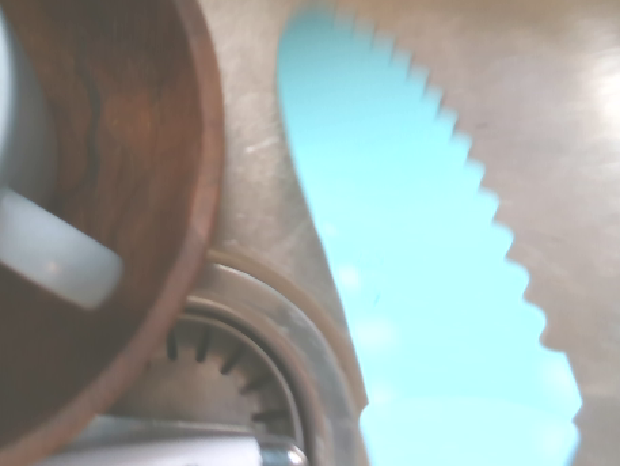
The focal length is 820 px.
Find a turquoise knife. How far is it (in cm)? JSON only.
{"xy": [426, 280], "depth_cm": 25.3}
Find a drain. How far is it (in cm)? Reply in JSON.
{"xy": [236, 372], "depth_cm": 25.0}
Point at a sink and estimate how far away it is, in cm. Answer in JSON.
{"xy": [575, 34], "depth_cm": 26.7}
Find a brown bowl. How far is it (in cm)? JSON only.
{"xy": [134, 90], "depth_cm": 23.5}
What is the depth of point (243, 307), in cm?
24.9
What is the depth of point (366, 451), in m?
0.24
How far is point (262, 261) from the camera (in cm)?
25.5
